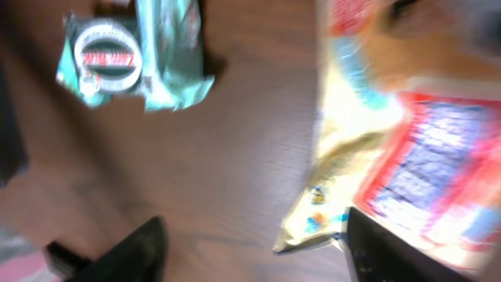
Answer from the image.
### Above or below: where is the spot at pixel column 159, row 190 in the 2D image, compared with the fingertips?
above

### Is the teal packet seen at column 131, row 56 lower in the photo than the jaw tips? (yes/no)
no

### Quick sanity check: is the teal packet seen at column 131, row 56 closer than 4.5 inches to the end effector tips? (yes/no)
no

